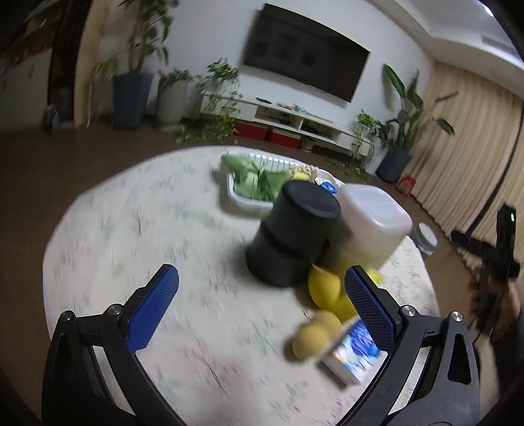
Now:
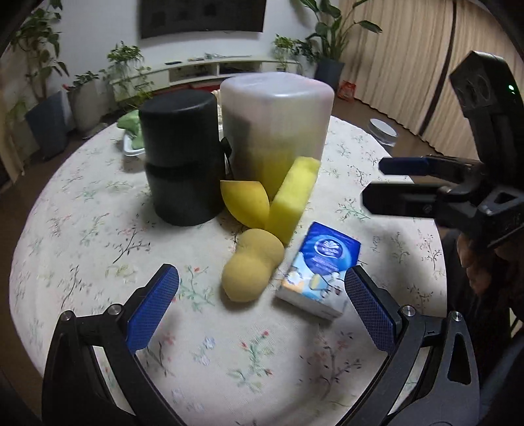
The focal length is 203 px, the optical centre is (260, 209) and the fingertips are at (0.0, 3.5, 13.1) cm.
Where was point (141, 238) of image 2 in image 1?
[230, 281]
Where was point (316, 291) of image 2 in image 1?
[351, 364]
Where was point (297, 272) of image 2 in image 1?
[343, 348]
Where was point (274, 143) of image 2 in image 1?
[362, 255]
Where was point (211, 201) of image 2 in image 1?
[294, 275]
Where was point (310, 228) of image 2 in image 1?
[359, 321]
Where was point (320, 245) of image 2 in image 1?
[362, 334]
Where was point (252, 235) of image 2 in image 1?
[326, 317]
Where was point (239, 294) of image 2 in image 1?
[305, 354]
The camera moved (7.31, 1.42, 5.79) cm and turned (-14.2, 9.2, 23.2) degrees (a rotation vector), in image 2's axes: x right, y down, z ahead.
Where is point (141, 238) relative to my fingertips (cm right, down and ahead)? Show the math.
Match in image 1: (230, 281)
Lens distortion: too large to triangulate
Depth ≈ 17.6 cm
Right of the camera ≈ -11.9 cm
Down from the camera ≈ 2.9 cm
Offset = (right, down, depth) − fingertips = (-11.9, 2.9, 17.6) − (0.0, 3.5, 13.1) = (-11.9, -0.6, 4.5) cm
Between the fingers? no
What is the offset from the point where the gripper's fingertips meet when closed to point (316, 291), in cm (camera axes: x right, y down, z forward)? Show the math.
Match in image 1: (351, 364)
Lens distortion: too large to triangulate
Depth ≈ 13.2 cm
Right of the camera ≈ 3.9 cm
Down from the camera ≈ 5.8 cm
Offset = (right, down, depth) − fingertips = (3.9, 5.8, 13.2) − (0.0, 3.5, 13.1) = (3.9, 2.3, 0.1) cm
Between the fingers? no
